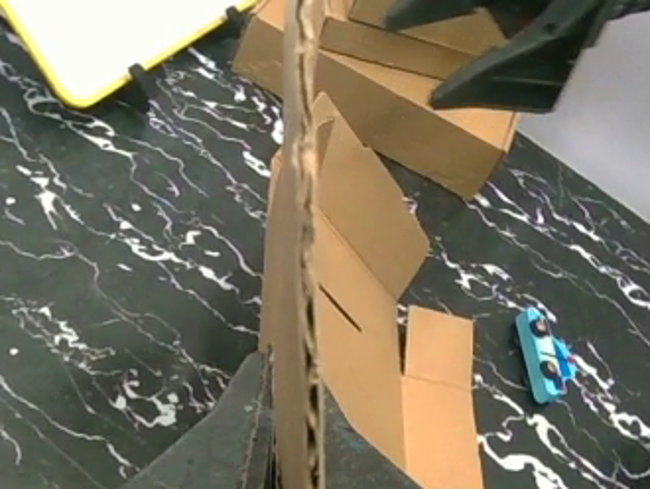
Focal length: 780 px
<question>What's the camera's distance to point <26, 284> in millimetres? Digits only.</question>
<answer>507</answer>
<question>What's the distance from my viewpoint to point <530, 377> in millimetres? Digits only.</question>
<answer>609</answer>
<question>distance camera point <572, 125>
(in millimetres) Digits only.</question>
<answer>860</answer>
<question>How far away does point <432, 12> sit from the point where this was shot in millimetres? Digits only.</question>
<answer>517</answer>
